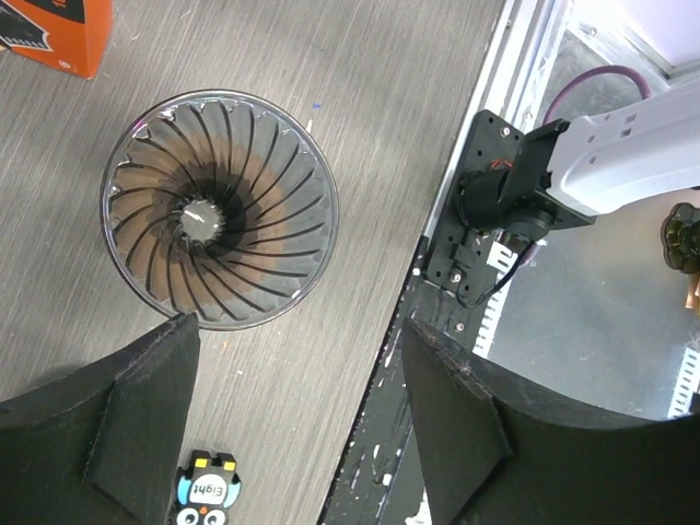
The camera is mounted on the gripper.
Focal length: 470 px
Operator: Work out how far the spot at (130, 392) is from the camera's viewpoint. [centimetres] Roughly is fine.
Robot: 9 cm.
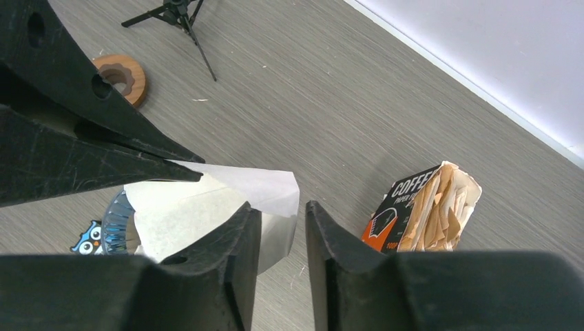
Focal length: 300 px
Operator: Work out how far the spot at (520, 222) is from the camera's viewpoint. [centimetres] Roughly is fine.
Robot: 49 cm.
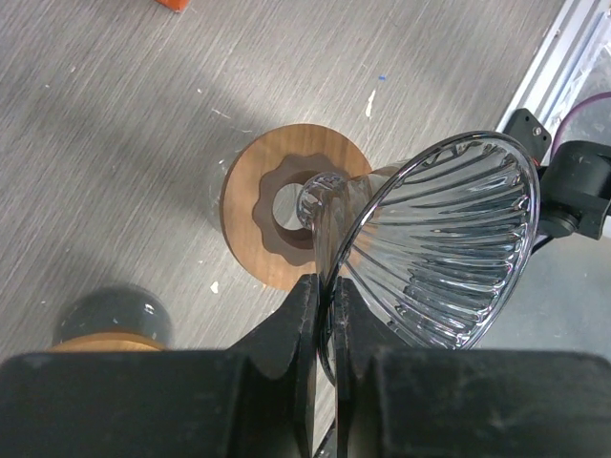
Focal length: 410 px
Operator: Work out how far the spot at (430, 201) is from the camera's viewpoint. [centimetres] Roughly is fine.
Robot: 16 cm.
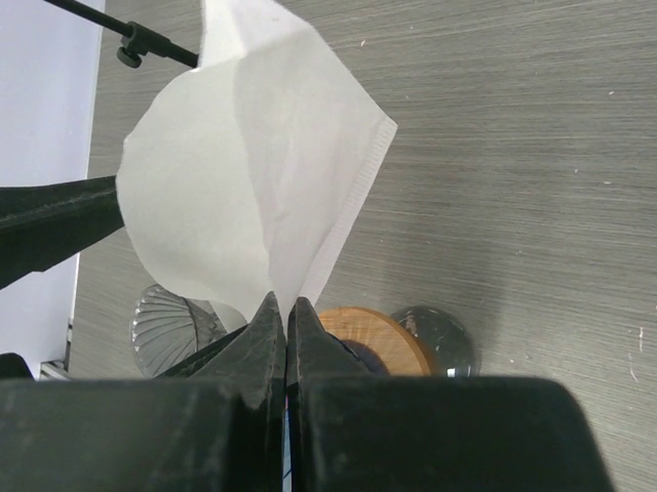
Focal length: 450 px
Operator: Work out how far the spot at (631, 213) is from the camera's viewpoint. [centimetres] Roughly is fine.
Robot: 32 cm.
